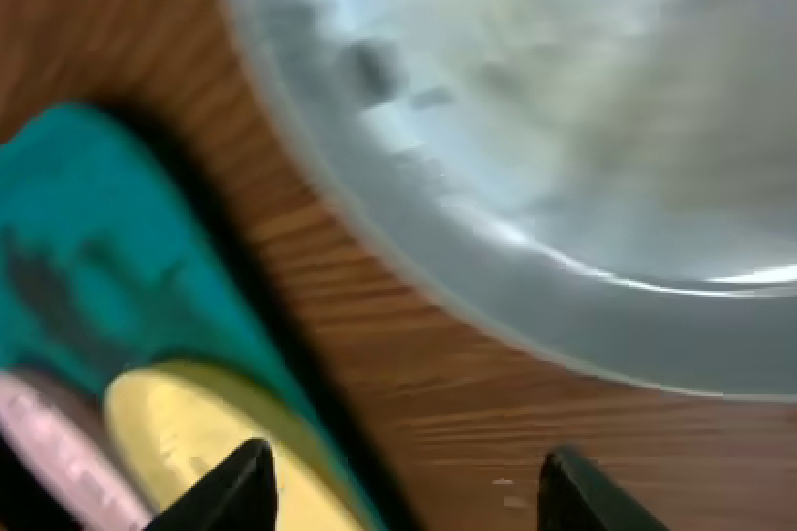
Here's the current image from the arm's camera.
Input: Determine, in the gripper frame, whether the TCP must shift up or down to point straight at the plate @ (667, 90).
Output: up
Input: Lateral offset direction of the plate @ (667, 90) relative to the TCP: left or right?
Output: right
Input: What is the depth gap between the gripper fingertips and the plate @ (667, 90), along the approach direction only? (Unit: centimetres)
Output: 5.9
